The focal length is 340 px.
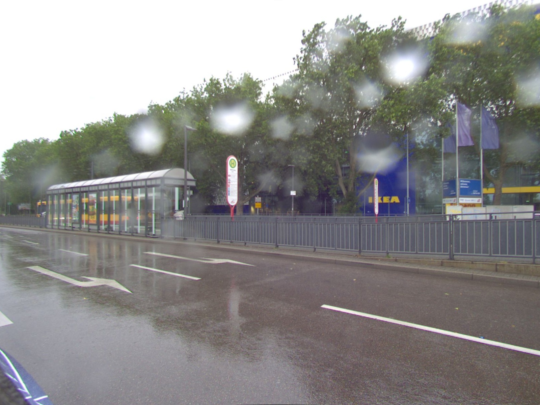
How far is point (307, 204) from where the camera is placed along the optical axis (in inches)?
2348

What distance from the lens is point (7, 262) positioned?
9.97 metres

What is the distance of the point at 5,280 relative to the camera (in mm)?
7225

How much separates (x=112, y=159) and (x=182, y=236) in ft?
167

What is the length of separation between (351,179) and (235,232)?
25.9 meters

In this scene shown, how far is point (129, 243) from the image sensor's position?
48.5 ft

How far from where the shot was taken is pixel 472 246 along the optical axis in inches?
268

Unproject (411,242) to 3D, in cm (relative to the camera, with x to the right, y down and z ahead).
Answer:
(325, 90, 759)

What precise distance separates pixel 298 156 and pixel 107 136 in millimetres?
42723

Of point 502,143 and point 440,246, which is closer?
point 440,246

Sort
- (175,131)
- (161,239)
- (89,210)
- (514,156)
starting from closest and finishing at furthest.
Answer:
(161,239), (89,210), (514,156), (175,131)

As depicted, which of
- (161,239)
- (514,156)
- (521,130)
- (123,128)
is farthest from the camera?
(123,128)

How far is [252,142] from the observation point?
146 ft

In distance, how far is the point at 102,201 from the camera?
19.1 m

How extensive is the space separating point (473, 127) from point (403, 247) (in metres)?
32.4

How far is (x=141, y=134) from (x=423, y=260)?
154 feet

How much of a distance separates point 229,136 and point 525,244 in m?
34.7

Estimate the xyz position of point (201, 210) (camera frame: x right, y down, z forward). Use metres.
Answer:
(-14.12, 1.62, 70.75)

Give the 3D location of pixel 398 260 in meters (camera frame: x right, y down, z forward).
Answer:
(3.00, 1.31, 7.78)

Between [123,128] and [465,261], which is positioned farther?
[123,128]

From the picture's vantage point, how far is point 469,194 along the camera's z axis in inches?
1149

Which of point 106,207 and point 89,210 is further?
point 89,210

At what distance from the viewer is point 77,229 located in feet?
78.5
